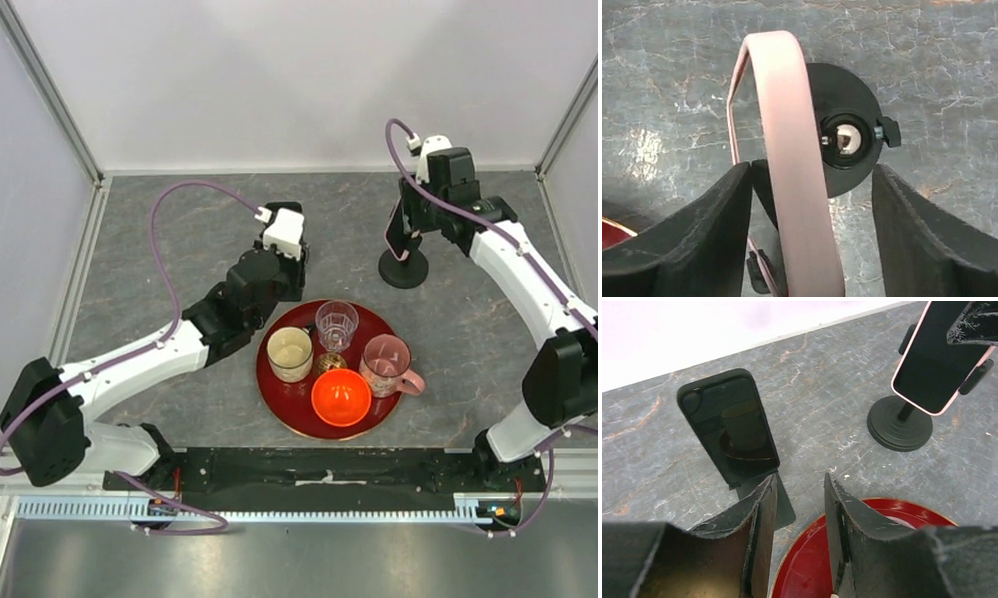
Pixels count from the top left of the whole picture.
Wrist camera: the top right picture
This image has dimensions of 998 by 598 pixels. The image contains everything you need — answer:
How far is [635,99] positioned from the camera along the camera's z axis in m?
0.35

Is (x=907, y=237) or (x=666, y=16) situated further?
(x=666, y=16)

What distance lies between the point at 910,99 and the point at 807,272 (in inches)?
10.48

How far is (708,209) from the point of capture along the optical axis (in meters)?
0.10

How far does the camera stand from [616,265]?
67 millimetres

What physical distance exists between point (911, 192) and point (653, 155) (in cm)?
28.4

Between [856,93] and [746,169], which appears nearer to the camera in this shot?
[746,169]

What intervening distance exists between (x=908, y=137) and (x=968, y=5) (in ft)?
0.42

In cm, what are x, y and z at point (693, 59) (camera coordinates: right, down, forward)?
(-9.0, -7.5, 35.0)

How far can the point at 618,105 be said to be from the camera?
351 millimetres

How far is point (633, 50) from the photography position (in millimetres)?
349

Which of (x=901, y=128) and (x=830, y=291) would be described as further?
(x=901, y=128)

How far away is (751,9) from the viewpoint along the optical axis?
348mm

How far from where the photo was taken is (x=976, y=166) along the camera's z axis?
1.172ft

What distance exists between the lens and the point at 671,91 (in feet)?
1.15

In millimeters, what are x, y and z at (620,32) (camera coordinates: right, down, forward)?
(-150, -97, 348)

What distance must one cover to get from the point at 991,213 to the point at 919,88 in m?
0.12
